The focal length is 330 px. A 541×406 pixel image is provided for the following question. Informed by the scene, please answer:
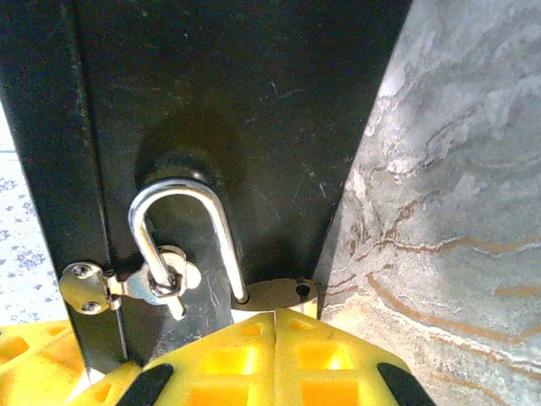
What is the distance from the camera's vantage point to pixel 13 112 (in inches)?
2.92

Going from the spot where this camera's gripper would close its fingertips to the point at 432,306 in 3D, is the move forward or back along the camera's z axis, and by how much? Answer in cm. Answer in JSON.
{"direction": "back", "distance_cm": 1.7}

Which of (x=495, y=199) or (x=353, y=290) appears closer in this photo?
(x=495, y=199)

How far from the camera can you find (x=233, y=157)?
0.092 m

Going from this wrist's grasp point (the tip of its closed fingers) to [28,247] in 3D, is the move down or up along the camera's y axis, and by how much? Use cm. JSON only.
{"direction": "down", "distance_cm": 5.3}

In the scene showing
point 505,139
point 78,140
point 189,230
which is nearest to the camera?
point 505,139

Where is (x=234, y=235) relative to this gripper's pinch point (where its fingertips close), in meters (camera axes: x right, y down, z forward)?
(-0.013, -0.025, 0.013)

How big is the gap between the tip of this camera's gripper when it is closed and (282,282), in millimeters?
28

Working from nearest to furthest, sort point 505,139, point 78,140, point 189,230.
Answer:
point 505,139 → point 78,140 → point 189,230

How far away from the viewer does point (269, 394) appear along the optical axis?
5.5cm

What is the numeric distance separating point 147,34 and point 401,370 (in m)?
0.086

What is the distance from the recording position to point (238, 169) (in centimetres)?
9.4

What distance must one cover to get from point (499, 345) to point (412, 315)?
2.2 cm

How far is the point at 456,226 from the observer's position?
0.227 ft

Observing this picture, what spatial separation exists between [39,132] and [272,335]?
0.073m

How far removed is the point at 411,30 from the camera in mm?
78

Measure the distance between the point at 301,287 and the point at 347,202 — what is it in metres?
0.035

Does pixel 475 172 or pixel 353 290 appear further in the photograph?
pixel 353 290

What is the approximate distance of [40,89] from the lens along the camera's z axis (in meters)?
0.072

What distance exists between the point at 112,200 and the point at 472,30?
9.3 centimetres

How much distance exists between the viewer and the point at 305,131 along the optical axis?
0.303ft

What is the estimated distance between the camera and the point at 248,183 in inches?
3.85

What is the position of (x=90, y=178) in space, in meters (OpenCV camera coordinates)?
(-0.047, -0.006, 0.086)

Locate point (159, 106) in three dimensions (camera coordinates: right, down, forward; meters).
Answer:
(-0.027, -0.023, 0.080)

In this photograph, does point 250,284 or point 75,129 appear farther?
point 250,284

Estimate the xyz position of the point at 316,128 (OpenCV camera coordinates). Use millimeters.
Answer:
(12, -21, 93)

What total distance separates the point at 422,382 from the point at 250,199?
6.6 cm
